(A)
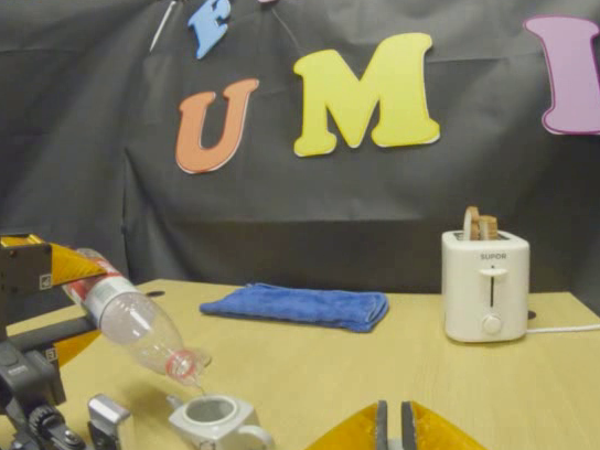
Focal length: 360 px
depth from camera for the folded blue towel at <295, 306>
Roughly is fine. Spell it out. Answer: twenty-seven inches
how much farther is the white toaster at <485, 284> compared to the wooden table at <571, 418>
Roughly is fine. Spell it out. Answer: nine inches
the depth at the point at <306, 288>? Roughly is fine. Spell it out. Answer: thirty-eight inches
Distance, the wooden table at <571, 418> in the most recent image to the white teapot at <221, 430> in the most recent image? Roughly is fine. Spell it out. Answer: thirteen inches
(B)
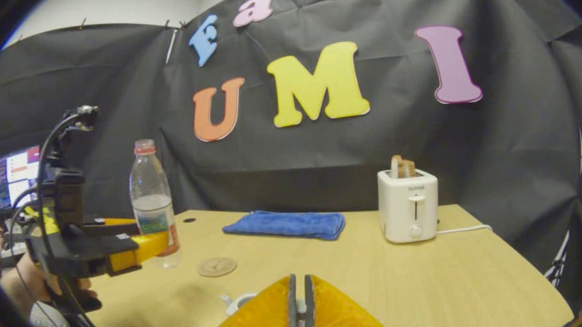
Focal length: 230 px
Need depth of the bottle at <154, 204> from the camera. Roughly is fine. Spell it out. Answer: eleven inches
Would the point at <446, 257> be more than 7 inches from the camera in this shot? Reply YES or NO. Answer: YES
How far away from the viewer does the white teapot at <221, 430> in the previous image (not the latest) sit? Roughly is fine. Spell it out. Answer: nine inches
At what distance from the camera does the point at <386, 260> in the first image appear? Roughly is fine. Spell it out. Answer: thirty-three inches
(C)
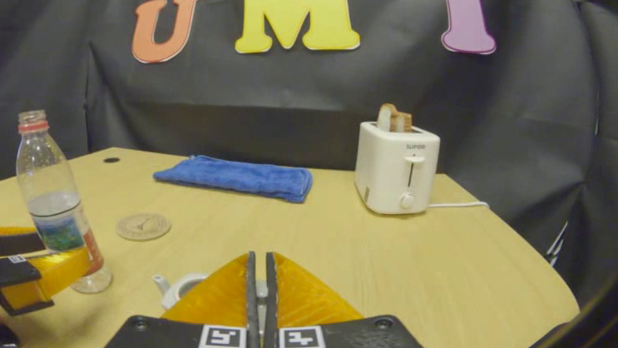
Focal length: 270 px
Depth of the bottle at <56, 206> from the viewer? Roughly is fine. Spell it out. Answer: seven inches
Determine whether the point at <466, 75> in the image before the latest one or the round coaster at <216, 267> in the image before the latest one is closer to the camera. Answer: the round coaster at <216, 267> in the image before the latest one
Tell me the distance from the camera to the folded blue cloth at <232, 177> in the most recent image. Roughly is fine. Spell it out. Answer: twenty-four inches
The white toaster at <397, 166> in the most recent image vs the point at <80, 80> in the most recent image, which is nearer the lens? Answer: the white toaster at <397, 166> in the most recent image
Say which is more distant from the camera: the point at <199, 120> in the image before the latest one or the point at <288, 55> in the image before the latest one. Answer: the point at <199, 120> in the image before the latest one
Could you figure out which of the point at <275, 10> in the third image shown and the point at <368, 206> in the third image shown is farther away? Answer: the point at <275, 10> in the third image shown
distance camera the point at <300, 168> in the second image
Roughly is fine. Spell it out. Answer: thirty-five inches
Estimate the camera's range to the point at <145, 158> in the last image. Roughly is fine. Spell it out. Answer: thirty-two inches
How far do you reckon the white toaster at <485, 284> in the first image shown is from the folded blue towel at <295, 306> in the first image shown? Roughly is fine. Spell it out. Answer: fifteen inches
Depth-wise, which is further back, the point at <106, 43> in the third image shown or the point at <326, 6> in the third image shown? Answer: the point at <106, 43> in the third image shown
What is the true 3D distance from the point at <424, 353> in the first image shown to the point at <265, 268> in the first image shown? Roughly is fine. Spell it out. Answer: twenty-five inches
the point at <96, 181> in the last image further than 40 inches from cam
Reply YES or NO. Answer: NO
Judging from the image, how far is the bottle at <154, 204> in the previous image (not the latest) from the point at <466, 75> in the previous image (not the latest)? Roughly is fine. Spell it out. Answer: thirty-five inches
